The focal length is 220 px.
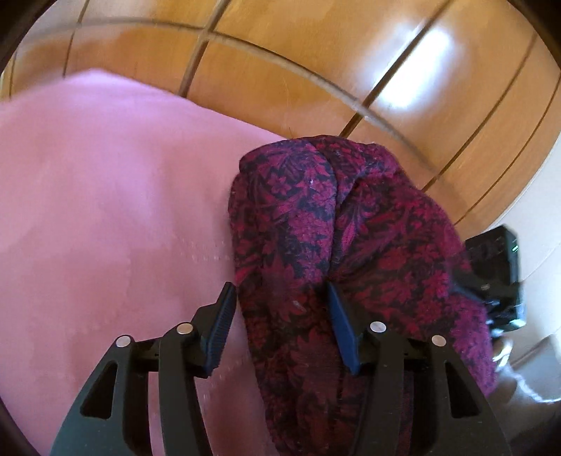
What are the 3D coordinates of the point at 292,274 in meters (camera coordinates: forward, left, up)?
(0.121, -0.007, -0.022)

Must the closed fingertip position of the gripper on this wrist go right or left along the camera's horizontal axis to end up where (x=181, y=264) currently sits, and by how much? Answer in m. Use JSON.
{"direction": "left", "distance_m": 0.077}

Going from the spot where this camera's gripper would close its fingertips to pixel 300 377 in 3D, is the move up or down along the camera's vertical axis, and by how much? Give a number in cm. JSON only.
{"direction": "down", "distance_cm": 3.9}

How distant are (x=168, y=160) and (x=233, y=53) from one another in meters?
0.28

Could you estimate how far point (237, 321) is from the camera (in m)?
0.15

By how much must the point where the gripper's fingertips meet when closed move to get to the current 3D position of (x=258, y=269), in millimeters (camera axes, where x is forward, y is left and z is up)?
(5, 14, 13)

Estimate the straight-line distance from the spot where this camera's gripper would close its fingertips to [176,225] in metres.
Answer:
0.11

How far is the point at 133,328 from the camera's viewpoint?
11.0cm

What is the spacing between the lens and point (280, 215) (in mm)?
133

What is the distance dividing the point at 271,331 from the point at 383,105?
0.52 m

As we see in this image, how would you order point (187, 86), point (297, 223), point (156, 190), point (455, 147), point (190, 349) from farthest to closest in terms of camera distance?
1. point (455, 147)
2. point (187, 86)
3. point (156, 190)
4. point (297, 223)
5. point (190, 349)

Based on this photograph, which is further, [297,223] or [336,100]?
[336,100]

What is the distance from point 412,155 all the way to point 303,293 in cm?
60.4

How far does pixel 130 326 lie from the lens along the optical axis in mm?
109

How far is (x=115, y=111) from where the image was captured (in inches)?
8.15

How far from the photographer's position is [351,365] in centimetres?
7.0

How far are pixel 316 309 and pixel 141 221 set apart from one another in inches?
6.00

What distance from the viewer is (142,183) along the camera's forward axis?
175 mm

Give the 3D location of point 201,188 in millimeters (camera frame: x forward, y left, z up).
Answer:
(211, 82, 48)

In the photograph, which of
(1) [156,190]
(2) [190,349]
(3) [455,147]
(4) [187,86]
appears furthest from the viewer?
(3) [455,147]

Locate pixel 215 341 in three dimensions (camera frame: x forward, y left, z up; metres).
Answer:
(0.079, 0.027, -0.044)

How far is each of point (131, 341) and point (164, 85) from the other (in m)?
0.48

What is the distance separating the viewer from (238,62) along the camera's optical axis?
0.32 meters

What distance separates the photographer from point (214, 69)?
1.062ft

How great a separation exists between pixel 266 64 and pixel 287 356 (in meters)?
0.46

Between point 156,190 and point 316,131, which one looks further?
point 316,131

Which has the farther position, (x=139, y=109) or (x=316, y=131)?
(x=316, y=131)
